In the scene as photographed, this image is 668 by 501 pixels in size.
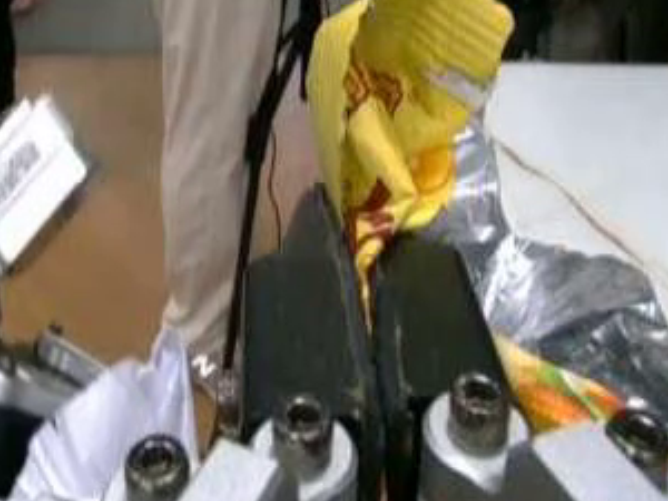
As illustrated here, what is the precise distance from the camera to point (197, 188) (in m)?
1.28

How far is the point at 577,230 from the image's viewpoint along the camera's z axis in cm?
49.7

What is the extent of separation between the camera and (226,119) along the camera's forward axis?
1246 mm

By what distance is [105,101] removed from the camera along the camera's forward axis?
2.52 meters

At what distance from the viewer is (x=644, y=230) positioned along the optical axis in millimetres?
500

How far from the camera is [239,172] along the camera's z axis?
51.13 inches

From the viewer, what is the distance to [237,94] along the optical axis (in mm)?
1237
